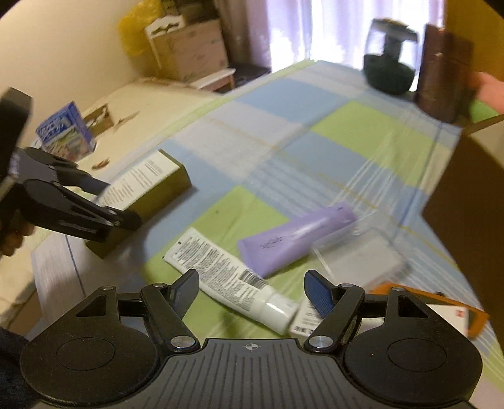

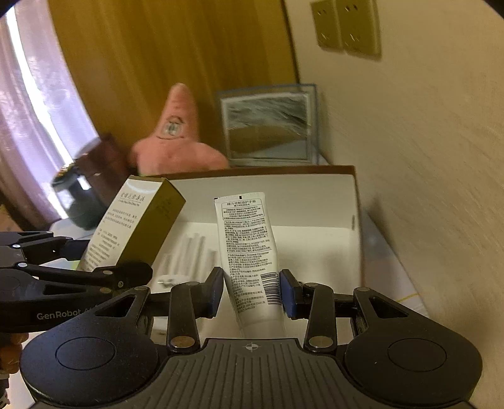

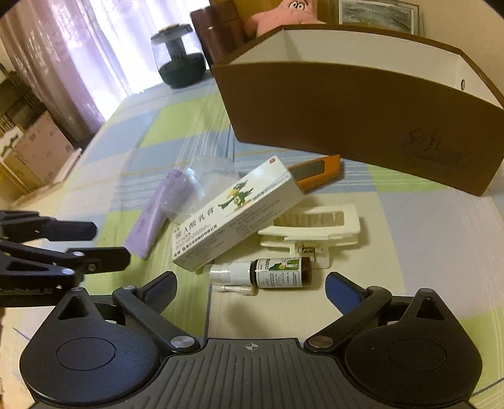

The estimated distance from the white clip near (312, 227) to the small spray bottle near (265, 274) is 2 in.
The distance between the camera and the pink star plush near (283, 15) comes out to 14 in.
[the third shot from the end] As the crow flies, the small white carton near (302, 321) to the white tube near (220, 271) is 3 in.
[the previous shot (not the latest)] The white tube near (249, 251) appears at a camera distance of 6 in.
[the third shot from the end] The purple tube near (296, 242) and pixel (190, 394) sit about 6 in from each other.
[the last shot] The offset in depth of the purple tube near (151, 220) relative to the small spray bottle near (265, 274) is 3 in.
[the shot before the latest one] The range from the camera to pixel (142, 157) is 18 in.
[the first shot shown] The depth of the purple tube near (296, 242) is 7 in.
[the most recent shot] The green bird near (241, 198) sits 7 in from the camera.
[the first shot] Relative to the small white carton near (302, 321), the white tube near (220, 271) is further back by 2 in.
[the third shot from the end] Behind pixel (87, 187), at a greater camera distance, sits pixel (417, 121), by 3 in.
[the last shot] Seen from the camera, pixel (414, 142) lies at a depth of 7 in.
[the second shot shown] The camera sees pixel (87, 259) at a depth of 7 in.
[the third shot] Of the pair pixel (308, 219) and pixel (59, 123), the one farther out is pixel (59, 123).
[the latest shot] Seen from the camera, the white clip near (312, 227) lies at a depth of 8 in.
